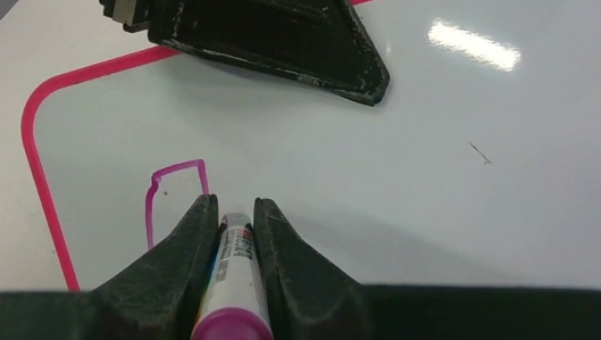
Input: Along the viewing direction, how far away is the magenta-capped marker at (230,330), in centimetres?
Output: 7.4 cm
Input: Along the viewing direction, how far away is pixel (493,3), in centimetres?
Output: 17.8 cm
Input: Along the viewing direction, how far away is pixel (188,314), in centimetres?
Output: 7.6 cm
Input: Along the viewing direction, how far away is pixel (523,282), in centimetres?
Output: 19.1 cm
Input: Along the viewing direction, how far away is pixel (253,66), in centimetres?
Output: 17.2 cm
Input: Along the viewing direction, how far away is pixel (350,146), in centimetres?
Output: 19.0 cm
